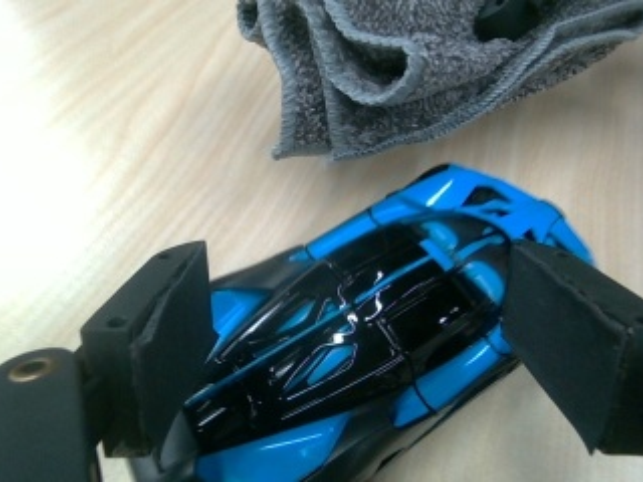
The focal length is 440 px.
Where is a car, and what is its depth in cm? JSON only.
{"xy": [360, 346], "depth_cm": 11.1}
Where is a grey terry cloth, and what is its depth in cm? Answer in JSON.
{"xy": [394, 75], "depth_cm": 14.7}
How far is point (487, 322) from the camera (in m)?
0.120
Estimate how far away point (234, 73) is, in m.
0.237
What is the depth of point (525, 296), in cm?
8.6
